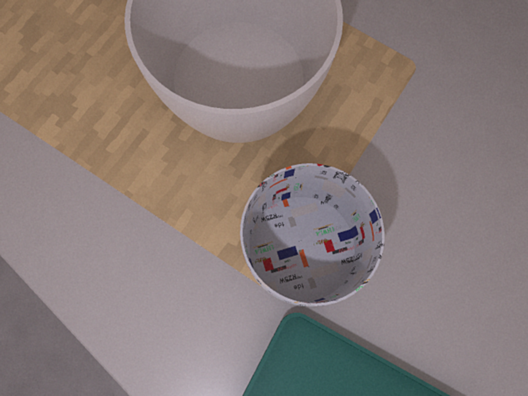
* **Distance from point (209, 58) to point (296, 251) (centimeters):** 23 cm
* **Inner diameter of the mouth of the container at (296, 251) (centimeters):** 11 cm
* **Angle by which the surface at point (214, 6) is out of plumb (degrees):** 15°
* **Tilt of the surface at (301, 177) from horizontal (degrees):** 88°
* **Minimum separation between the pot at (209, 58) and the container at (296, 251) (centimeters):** 4 cm
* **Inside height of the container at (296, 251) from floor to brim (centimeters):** 8 cm
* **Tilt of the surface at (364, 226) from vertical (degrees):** 3°
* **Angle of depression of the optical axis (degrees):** 75°
